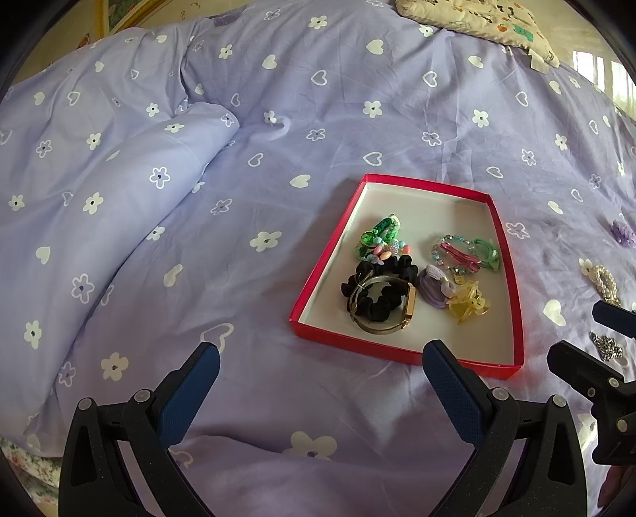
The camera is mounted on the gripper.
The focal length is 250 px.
How much farther away does the spot at column 317, row 236 sit than the spot at column 327, row 280 in centimetres? 5 cm
does the spot at column 488, row 218 exceed 60 cm in distance from the camera
Yes or no? no
Compared with the spot at column 466, row 122, is the spot at column 254, row 137 closer to the camera? Yes or no? no
Compare the depth of the spot at column 307, row 115 and the spot at column 144, row 137; which is closer to the camera? the spot at column 144, row 137
In the actual world, the spot at column 254, row 137 is how far from the spot at column 327, row 280 in centimetres? 43 cm
Estimate, in the real 3D scene, the distance from the spot at column 144, row 137 to the spot at column 317, row 236. Measure in centimetres. 44 cm
